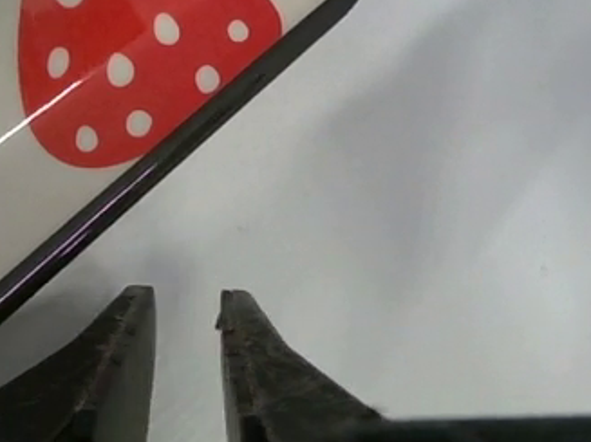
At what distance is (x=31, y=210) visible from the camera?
0.137 metres

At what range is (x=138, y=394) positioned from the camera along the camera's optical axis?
0.436 feet

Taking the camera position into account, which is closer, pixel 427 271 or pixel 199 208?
pixel 199 208

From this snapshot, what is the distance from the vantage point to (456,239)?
26.1 cm

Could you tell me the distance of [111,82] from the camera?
0.485 feet

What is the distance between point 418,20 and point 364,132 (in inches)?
1.77

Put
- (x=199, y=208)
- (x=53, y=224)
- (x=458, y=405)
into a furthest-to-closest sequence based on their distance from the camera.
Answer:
(x=458, y=405) → (x=199, y=208) → (x=53, y=224)

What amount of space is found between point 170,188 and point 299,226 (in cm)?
4.7

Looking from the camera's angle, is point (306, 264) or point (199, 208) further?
point (306, 264)

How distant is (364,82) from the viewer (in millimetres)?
215

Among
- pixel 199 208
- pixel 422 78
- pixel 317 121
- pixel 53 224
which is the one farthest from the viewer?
pixel 422 78

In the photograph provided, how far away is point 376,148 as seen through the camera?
0.222 metres

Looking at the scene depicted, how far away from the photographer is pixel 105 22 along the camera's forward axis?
14.6 centimetres

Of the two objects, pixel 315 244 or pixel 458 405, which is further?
pixel 458 405

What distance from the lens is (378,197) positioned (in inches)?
8.87

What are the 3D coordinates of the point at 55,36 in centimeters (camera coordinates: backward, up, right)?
(-13.7, 3.7, -4.8)

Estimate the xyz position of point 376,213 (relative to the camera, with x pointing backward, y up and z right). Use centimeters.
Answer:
(-22.5, 0.2, 2.5)

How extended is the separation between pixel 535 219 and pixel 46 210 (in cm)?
22.4

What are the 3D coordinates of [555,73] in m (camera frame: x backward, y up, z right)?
(-0.307, 0.062, 0.107)

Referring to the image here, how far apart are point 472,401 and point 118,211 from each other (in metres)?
0.181

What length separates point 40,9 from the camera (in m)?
0.134

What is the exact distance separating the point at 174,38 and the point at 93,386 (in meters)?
0.094

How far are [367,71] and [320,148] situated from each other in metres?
0.031
